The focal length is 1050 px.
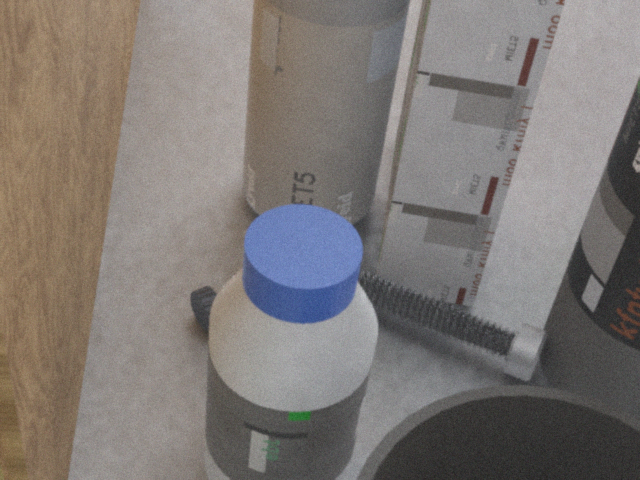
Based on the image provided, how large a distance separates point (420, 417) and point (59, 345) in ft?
0.36

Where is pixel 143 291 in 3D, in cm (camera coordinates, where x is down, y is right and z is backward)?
(1.8, -6.3, -37.7)

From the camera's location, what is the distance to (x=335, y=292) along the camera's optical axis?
25.9 centimetres

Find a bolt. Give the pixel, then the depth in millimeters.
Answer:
(457,324), 364 millimeters

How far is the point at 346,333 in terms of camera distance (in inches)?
10.66

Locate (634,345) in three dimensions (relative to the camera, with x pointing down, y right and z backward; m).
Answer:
(0.033, 0.098, -0.326)

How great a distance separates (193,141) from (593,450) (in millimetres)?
240

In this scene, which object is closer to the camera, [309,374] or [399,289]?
[309,374]

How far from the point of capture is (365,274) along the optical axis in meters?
0.37

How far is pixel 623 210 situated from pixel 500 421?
8.9 centimetres

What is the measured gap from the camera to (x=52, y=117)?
263mm

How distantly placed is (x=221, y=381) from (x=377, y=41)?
0.13 m

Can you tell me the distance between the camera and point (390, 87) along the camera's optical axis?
0.37m

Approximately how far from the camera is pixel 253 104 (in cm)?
37.6

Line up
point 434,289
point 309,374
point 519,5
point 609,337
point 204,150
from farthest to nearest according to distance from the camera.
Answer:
1. point 204,150
2. point 434,289
3. point 609,337
4. point 519,5
5. point 309,374

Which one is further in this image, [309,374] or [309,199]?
[309,199]

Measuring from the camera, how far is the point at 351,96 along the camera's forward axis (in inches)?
14.03

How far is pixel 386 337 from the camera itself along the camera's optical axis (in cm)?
37.3
